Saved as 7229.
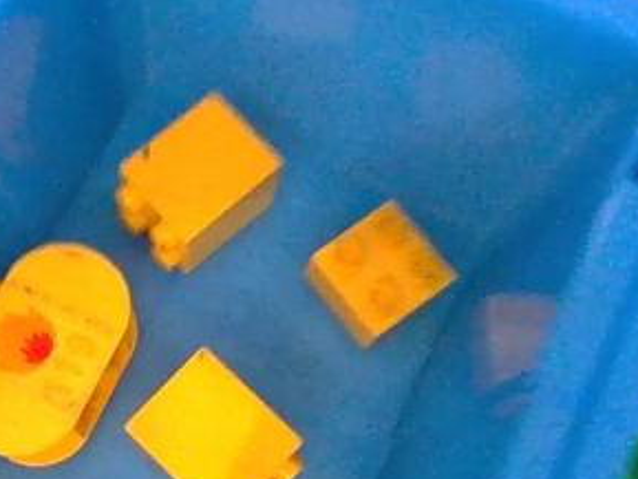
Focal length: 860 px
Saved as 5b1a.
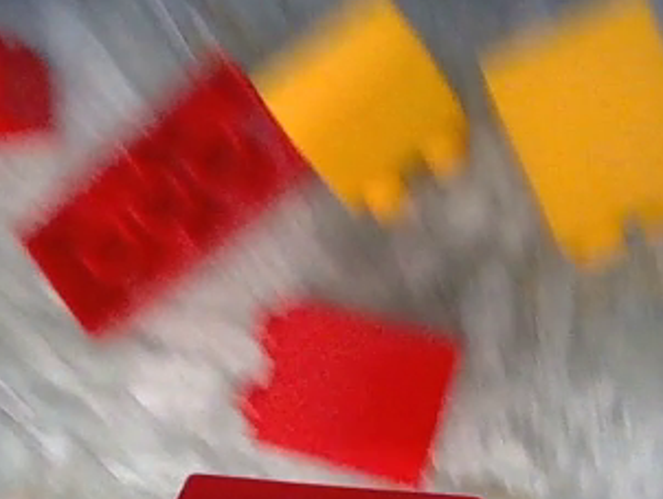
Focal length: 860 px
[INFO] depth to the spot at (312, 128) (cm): 17.7
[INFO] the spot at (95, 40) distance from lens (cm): 21.8
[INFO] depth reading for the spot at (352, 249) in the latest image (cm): 20.6
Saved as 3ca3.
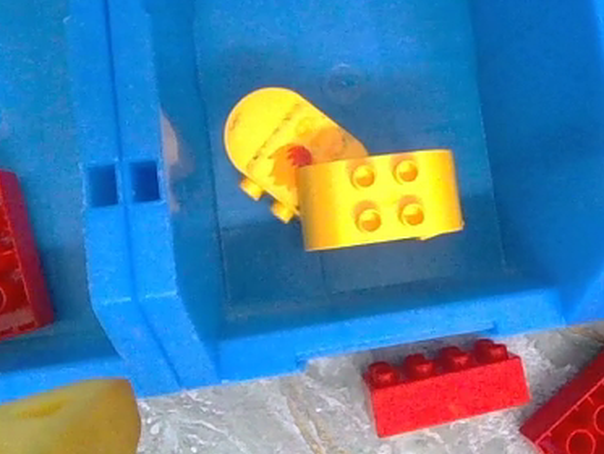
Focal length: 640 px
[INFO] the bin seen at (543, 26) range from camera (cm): 21.7
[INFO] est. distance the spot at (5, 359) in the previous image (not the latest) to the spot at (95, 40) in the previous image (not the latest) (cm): 8.5
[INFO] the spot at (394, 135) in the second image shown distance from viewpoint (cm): 18.4
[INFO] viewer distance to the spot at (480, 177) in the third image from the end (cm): 24.9
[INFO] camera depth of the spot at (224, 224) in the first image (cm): 26.3
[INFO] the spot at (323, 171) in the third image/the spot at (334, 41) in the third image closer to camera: spot at (323, 171) in the third image
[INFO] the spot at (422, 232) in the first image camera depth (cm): 28.2
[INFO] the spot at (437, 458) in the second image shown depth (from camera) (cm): 20.2
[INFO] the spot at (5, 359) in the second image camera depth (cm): 22.1
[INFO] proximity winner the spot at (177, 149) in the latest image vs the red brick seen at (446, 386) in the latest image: spot at (177, 149) in the latest image
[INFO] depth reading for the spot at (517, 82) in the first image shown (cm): 21.6
